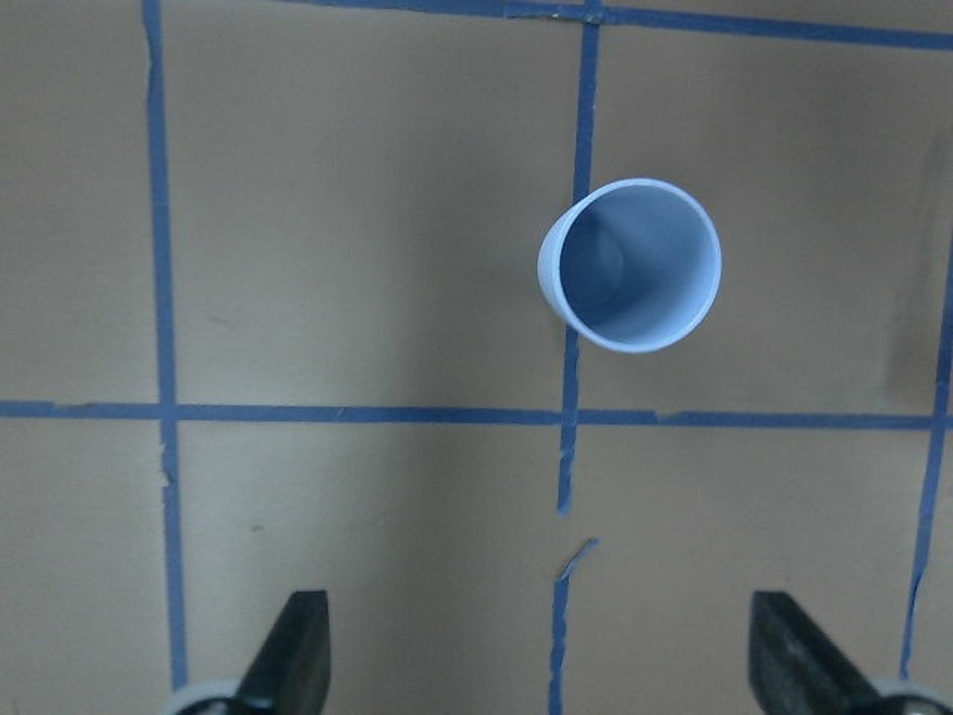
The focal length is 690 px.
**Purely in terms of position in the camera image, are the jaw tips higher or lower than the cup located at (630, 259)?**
lower

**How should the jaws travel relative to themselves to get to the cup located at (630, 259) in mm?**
right 74; up 88; forward 258

